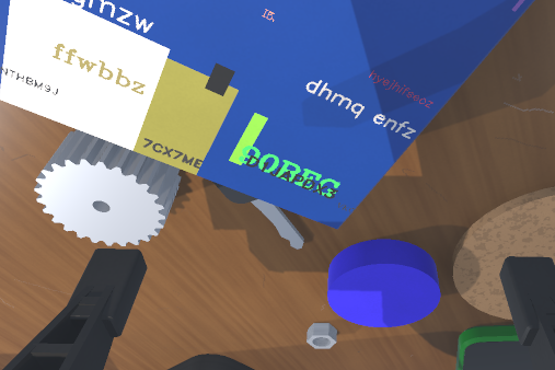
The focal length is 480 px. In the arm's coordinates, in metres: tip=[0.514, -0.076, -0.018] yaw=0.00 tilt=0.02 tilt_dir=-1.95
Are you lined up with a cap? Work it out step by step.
Cap: at (383, 284)
Where the gripper would land: (326, 191)
Gap right in the image ≈ 0.022 m
Gap up in the image ≈ -0.072 m
Image right, in the arm's axes = (cos(yaw), sin(yaw)) = (cos(0.00), sin(0.00)) = (1.000, 0.000)
Image up, in the arm's axes = (-sin(yaw), cos(yaw)) = (0.000, 1.000)
Move = gap right · image right + gap up · image up = 0.022 · (1.000, 0.000) + (-0.072) · (0.000, 1.000) = (0.022, -0.072) m
Goal = tip + move = (0.514, -0.076) + (0.022, -0.072) = (0.536, -0.148) m
Distance to move = √(0.022² + (-0.072)²) = 0.075 m
Lined up (within 0.02 m)? 0.075 ≥ 0.02, so no
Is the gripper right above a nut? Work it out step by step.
Nut: at (322, 335)
Where the gripper would land: (326, 191)
Gap right in the image ≈ -0.004 m
Gap up in the image ≈ -0.123 m
Image right, in the arm's axes = (cos(yaw), sin(yaw)) = (cos(0.00), sin(0.00)) = (1.000, 0.000)
Image up, in the arm's axes = (-sin(yaw), cos(yaw)) = (0.000, 1.000)
Move = gap right · image right + gap up · image up = -0.004 · (1.000, 0.000) + (-0.123) · (0.000, 1.000) = (-0.004, -0.123) m
Goal = tip + move = (0.514, -0.076) + (-0.004, -0.123) = (0.510, -0.199) m
Distance to move = √((-0.004)² + (-0.123)²) = 0.123 m
Lined up (within 0.02 m)? 0.123 ≥ 0.02, so no
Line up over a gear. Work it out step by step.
Gear: at (106, 191)
Where the gripper would land: (326, 191)
Gap right in the image ≈ -0.071 m
Gap up in the image ≈ -0.014 m
Image right, in the arm's axes = (cos(yaw), sin(yaw)) = (cos(0.00), sin(0.00)) = (1.000, 0.000)
Image up, in the arm's axes = (-sin(yaw), cos(yaw)) = (0.000, 1.000)
Move = gap right · image right + gap up · image up = -0.071 · (1.000, 0.000) + (-0.014) · (0.000, 1.000) = (-0.071, -0.014) m
Goal = tip + move = (0.514, -0.076) + (-0.071, -0.014) = (0.443, -0.090) m
Distance to move = √((-0.071)² + (-0.014)²) = 0.072 m
Already lined up (within 0.02 m)? 0.072 ≥ 0.02, so no
